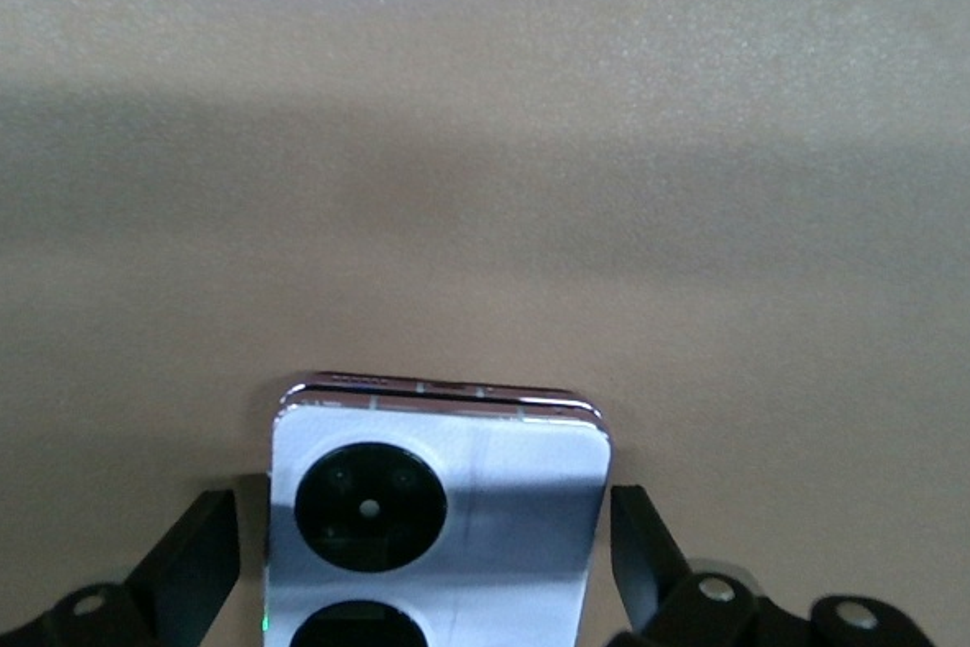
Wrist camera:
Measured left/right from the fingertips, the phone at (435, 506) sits 0.004 meters right.
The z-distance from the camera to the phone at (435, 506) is 0.133 meters.
